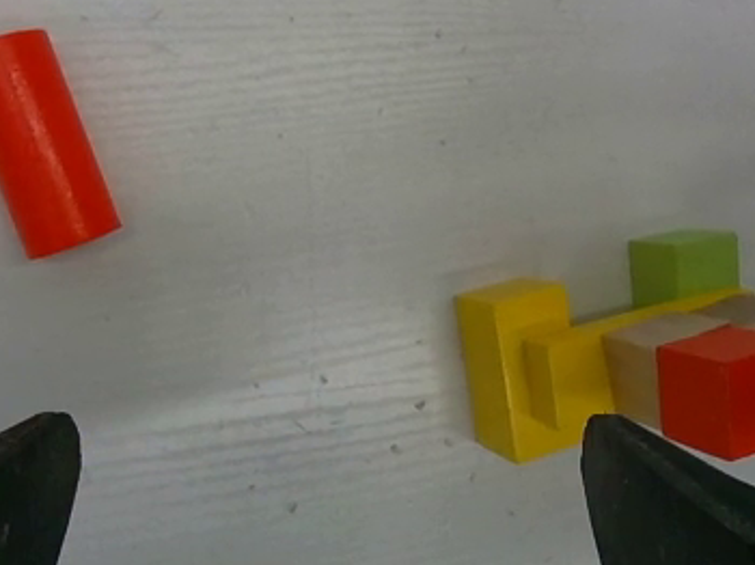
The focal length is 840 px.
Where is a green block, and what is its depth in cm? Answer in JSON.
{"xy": [678, 264], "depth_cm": 26.3}
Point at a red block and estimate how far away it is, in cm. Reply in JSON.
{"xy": [734, 382], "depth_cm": 20.3}
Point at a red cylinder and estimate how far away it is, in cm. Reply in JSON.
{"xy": [11, 80], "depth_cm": 19.3}
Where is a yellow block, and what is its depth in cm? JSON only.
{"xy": [538, 369], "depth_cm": 24.2}
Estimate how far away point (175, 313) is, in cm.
23.4
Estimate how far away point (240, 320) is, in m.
0.241
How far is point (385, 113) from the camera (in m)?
0.248
